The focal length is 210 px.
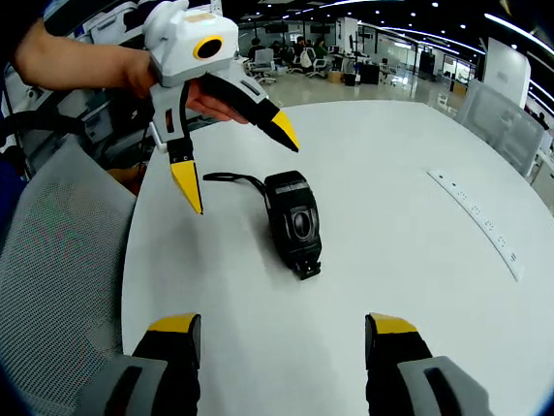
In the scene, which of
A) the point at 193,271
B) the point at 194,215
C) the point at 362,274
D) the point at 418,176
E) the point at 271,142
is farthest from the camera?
the point at 271,142

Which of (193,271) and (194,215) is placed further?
(194,215)

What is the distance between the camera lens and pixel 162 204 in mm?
329

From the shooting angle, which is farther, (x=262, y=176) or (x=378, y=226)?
(x=262, y=176)

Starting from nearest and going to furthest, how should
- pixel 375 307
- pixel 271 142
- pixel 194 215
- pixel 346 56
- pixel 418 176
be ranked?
pixel 375 307
pixel 194 215
pixel 418 176
pixel 271 142
pixel 346 56

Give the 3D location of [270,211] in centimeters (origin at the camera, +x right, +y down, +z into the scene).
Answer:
(-0.7, 0.4, 22.6)

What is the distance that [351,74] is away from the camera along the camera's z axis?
3.640 meters

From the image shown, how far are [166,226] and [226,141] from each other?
26.4 cm

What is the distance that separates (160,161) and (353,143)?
1.504ft

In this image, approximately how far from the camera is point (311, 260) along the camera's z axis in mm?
210

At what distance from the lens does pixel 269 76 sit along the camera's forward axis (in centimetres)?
436.3

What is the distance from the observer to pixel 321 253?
0.770 feet

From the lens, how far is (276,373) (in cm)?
14.5

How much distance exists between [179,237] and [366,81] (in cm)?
516.1

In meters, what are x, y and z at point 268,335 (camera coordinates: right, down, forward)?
(-0.008, 0.123, 0.173)

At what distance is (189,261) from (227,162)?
22.2cm

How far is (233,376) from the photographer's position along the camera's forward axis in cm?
14.3

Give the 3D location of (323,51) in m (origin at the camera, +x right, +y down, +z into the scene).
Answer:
(1.127, -3.883, 3.934)

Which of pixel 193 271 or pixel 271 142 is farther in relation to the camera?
pixel 271 142

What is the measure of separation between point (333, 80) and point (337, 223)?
4.739 meters

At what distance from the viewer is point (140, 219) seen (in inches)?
12.09

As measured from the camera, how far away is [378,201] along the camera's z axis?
28.7 centimetres

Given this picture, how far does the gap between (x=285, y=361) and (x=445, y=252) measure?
0.812ft
